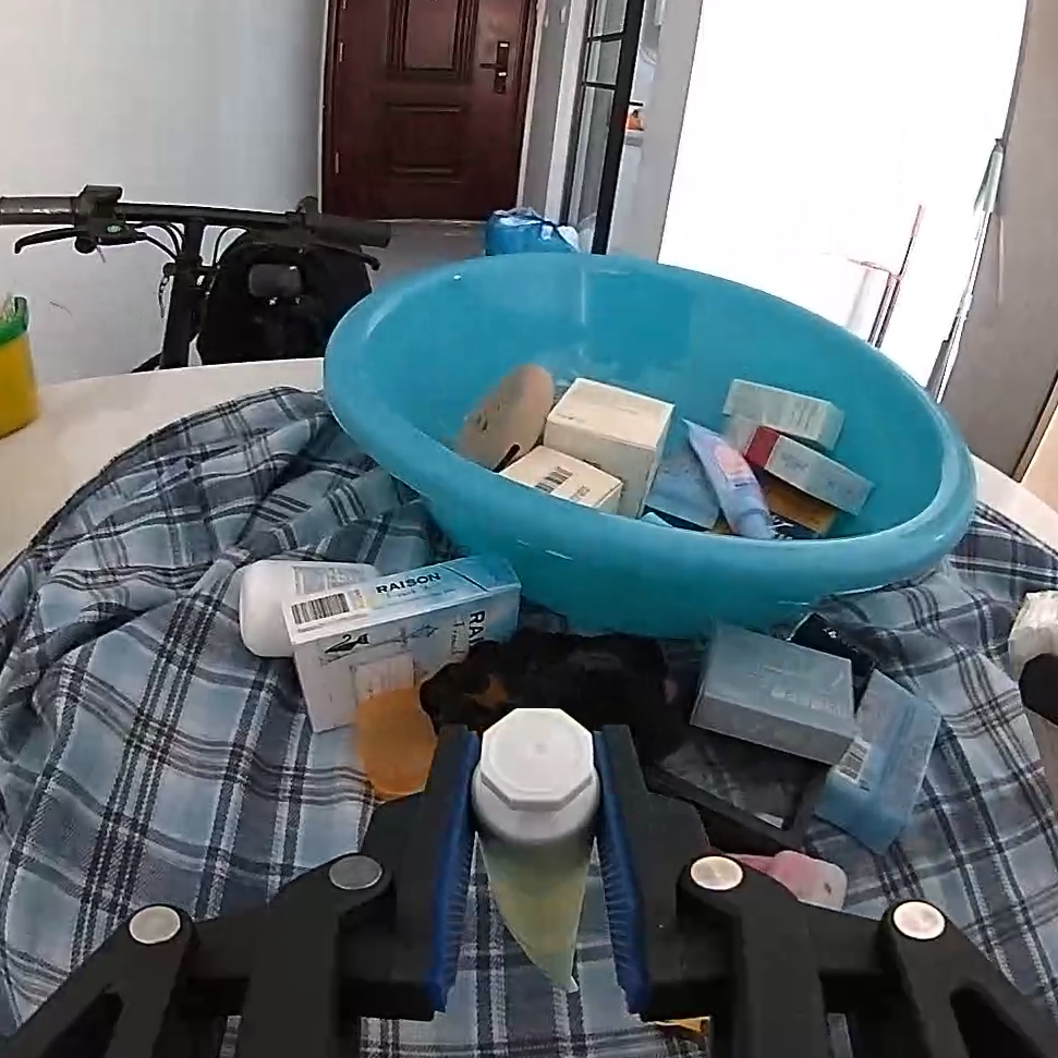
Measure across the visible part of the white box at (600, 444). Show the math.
True size ~ 5.9 cm
Endpoints: (547, 427), (658, 463)
Size in pixels = sqrt((658 - 547)**2 + (463 - 427)**2) = 117 px
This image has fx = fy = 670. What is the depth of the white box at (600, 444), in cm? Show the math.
Distance = focal length * true size / size in pixels = 670 * 5.9 / 117 = 33.8 cm
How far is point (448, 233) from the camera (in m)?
3.547
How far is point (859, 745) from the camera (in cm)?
24.8
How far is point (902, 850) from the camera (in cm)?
23.1
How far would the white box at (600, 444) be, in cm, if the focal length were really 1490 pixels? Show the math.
Distance = focal length * true size / size in pixels = 1490 * 5.9 / 117 = 75.1 cm
